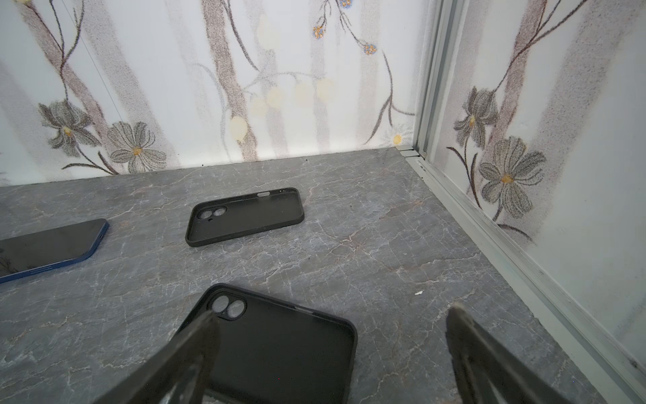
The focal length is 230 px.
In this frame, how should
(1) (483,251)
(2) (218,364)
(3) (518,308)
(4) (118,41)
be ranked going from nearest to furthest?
(2) (218,364), (3) (518,308), (1) (483,251), (4) (118,41)

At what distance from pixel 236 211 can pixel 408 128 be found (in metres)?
0.40

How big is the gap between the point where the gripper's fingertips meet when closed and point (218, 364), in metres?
0.14

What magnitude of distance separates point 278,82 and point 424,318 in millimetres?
428

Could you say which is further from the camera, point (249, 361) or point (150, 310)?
point (150, 310)

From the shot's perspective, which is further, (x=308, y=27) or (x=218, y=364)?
(x=308, y=27)

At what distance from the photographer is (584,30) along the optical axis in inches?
8.84

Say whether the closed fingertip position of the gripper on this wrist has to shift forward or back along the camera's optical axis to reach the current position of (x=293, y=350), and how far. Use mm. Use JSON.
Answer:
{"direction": "forward", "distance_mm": 89}

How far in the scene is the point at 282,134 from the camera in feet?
1.60

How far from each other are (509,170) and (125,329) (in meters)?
0.48

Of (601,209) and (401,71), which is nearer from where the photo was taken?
(601,209)

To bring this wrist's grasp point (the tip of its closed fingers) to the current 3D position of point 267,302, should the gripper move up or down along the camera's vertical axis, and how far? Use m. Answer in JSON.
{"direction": "down", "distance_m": 0.046}

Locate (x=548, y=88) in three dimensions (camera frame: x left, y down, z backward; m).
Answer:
(-0.250, -0.114, -0.263)

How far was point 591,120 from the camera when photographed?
227 millimetres

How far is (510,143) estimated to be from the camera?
320 mm

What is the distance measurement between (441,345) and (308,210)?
0.21m

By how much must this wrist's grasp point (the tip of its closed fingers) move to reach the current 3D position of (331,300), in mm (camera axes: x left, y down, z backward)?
(-1, 47, -128)

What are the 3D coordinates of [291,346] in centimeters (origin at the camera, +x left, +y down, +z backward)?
(3.3, 11.7, -18.6)

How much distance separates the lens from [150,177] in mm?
420

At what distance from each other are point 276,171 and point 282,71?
0.582ft

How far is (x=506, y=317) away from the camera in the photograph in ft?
0.67

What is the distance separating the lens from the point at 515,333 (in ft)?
0.64

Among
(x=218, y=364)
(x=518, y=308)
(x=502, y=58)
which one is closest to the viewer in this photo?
(x=218, y=364)

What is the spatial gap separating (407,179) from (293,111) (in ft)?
0.86

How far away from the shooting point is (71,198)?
1.226ft

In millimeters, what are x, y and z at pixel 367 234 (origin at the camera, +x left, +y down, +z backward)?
(-46, 48, -290)

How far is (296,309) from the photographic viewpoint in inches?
8.22
